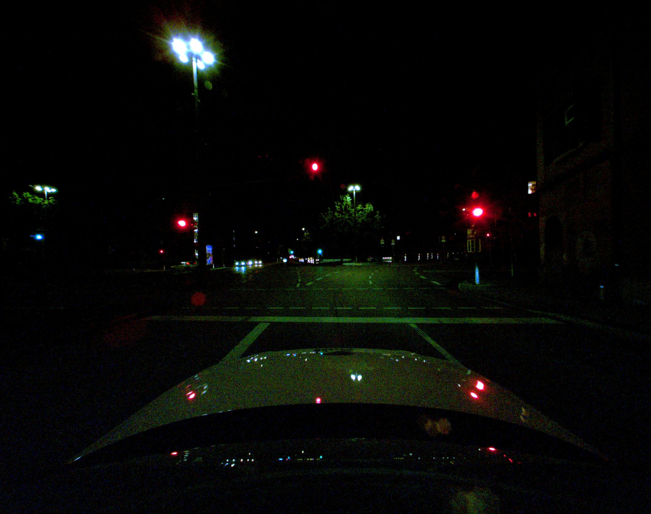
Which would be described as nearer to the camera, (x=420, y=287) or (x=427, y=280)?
(x=420, y=287)

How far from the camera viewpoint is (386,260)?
152 feet

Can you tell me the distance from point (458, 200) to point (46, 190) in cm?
5160

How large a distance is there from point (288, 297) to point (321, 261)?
41071 millimetres

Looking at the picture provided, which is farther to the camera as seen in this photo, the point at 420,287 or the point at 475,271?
the point at 475,271

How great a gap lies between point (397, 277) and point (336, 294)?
7494 mm

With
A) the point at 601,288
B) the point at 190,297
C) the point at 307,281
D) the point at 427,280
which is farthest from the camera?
the point at 307,281

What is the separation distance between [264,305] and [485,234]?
2991 cm

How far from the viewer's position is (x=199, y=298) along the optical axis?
9.47m

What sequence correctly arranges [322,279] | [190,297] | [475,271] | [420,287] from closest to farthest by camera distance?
1. [190,297]
2. [420,287]
3. [322,279]
4. [475,271]

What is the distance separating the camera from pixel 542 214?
9.93 m

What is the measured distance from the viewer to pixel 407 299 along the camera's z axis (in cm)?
827

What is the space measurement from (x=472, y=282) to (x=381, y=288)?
434cm

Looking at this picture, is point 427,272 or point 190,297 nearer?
point 190,297

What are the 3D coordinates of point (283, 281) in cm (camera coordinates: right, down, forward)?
(-296, 164, 1569)

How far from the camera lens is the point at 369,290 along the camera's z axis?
1066 centimetres

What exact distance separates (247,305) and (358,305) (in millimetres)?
3595

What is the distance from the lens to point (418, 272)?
60.3 ft

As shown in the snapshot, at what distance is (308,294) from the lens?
9759 millimetres

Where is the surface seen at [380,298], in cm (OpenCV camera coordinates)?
(178, 149, 862)

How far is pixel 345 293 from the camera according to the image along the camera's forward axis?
398 inches

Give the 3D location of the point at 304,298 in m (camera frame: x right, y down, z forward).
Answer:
(-0.95, 1.57, 9.08)

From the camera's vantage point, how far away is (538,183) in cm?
1014
